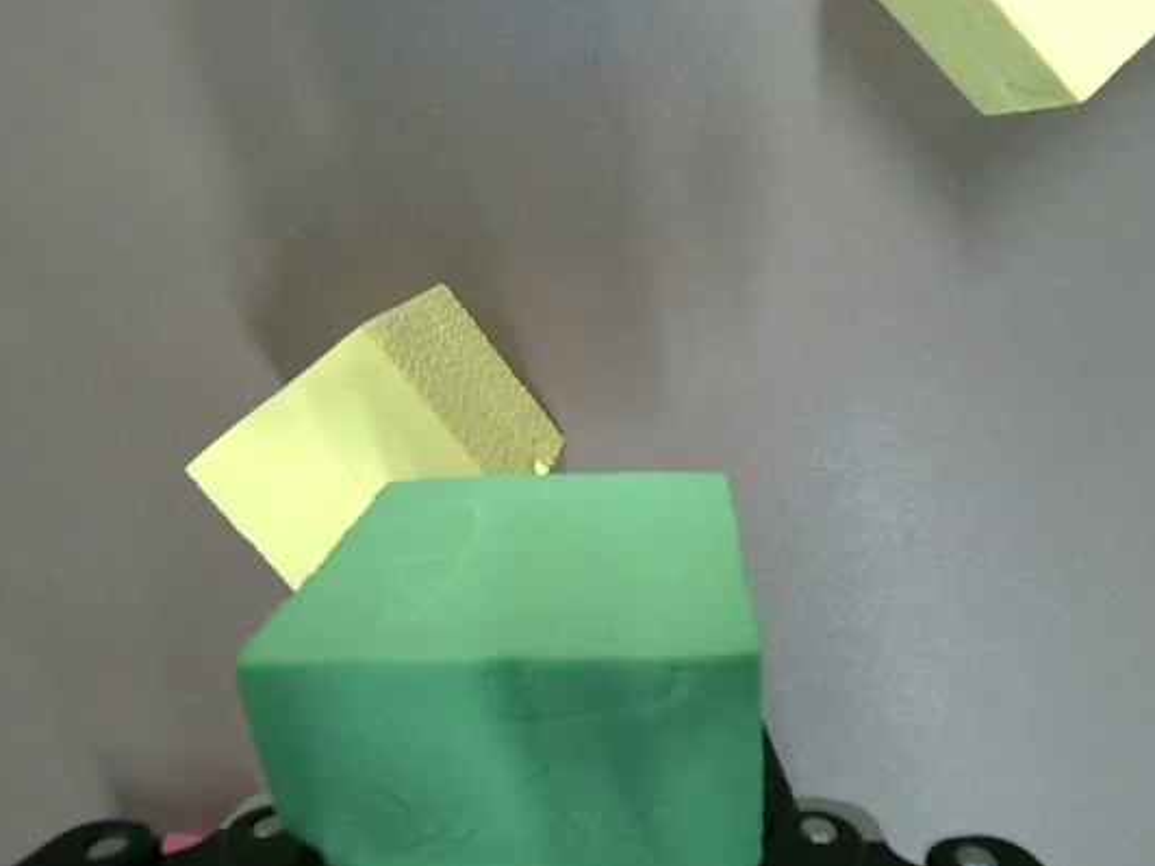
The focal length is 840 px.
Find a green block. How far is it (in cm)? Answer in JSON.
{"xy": [500, 702], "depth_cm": 9.3}
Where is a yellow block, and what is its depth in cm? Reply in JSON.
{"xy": [413, 398], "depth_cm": 19.3}
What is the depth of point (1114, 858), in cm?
28.9
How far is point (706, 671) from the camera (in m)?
0.090
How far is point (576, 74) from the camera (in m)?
0.221
